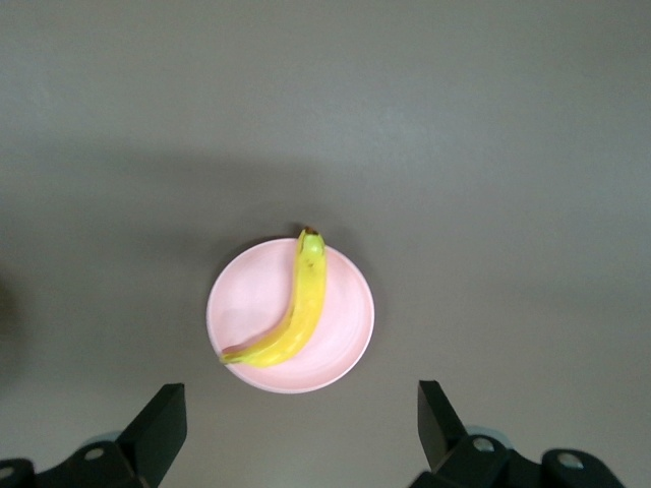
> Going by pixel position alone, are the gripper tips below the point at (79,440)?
Nope
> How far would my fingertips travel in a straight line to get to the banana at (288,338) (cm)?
~30.0 cm
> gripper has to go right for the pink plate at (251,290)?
Nope
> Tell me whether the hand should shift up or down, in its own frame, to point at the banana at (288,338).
Down
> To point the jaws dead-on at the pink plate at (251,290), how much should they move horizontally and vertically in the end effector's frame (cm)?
7.8 cm left, 3.0 cm down
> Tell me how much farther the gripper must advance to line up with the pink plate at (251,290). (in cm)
~30.8 cm
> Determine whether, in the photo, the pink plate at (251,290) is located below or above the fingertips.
Above
